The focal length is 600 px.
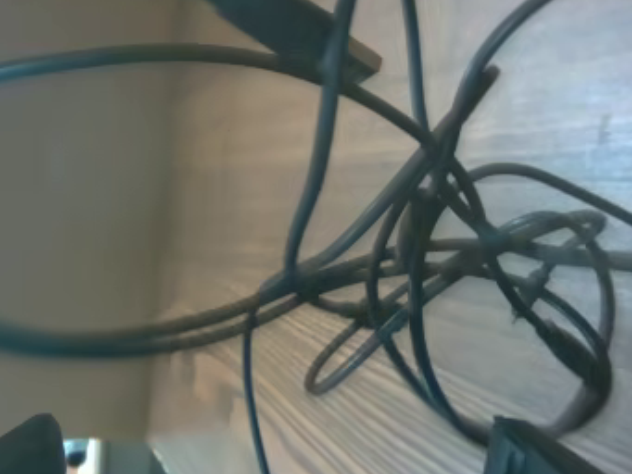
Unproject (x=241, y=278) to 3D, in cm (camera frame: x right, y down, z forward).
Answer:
(-7.6, 4.2, 61.1)

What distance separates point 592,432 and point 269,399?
327 millimetres

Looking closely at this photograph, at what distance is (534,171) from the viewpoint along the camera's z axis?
294 mm

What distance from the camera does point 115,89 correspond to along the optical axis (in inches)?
33.54

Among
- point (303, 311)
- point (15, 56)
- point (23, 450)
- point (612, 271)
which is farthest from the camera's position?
point (15, 56)

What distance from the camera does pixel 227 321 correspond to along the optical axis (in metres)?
0.643

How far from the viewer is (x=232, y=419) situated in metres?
0.615

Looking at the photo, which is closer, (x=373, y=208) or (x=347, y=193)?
(x=373, y=208)

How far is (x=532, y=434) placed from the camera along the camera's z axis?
8.7 centimetres

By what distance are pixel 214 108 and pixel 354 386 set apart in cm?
41.6

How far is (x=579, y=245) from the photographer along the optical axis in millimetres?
271

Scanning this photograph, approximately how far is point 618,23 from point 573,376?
0.154 metres

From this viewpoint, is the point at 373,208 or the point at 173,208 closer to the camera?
the point at 373,208

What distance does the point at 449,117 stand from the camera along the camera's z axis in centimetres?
34.9

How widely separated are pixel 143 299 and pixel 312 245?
494 millimetres

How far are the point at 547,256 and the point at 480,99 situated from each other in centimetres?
9.5

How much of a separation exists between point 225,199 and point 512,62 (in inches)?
15.95

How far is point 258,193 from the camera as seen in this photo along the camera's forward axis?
1.910ft

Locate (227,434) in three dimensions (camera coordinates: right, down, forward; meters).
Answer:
(-0.094, 0.207, 0.628)

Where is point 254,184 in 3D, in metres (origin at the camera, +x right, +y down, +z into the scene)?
(-0.061, -0.052, 0.593)

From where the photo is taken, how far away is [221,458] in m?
0.636

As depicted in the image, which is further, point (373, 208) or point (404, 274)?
point (373, 208)

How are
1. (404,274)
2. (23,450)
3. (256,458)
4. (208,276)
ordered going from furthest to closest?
(208,276), (256,458), (404,274), (23,450)
